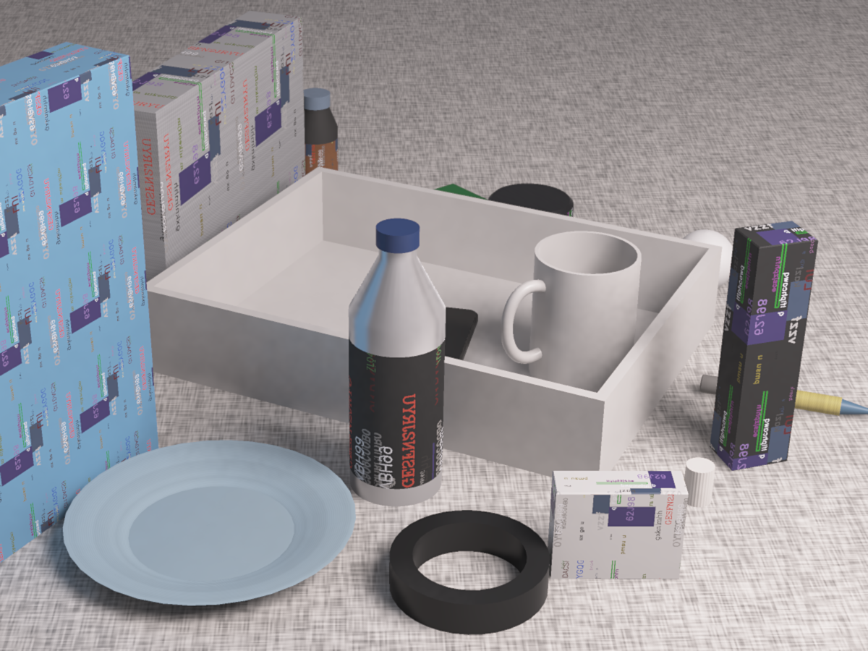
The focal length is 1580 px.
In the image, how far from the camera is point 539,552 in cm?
105.1

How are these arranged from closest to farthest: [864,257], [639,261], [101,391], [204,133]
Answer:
[101,391], [639,261], [204,133], [864,257]

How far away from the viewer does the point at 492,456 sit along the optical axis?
46.99 inches

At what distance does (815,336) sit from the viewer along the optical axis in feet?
4.550

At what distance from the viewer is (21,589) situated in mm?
1045

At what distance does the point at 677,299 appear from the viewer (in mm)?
1277

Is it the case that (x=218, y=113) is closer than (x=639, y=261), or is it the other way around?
(x=639, y=261)

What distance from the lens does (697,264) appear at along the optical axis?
4.391ft

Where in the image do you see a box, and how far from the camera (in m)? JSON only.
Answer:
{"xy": [616, 524], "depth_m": 1.045}

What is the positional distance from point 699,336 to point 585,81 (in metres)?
0.709

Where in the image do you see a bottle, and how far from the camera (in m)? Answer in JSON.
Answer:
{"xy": [396, 374], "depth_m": 1.089}

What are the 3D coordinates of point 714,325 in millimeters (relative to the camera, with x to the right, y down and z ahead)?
(249, 0, 1402)

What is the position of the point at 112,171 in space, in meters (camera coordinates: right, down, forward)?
(-0.218, -0.105, 1.072)

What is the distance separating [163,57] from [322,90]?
52.6cm

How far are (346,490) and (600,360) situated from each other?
25.8 cm

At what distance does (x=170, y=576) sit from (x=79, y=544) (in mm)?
68

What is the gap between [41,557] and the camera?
1.077 m

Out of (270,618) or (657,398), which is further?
(657,398)

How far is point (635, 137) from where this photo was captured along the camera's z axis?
5.970ft
